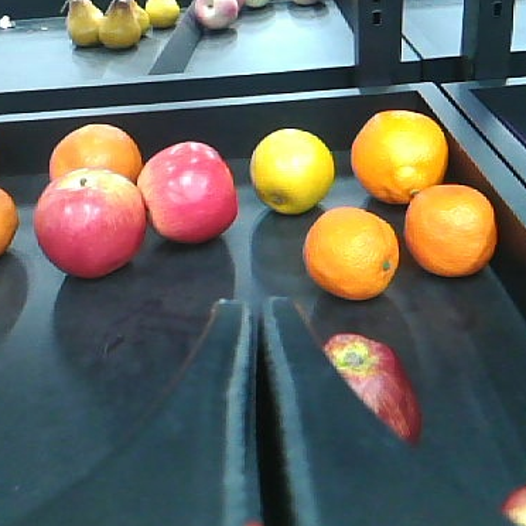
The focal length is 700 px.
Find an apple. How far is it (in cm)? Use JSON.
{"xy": [91, 212], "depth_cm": 59.1}
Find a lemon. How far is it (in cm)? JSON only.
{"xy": [291, 164], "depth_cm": 66.6}
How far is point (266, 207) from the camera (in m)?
0.720
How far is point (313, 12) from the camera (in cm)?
136.1
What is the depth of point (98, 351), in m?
0.535
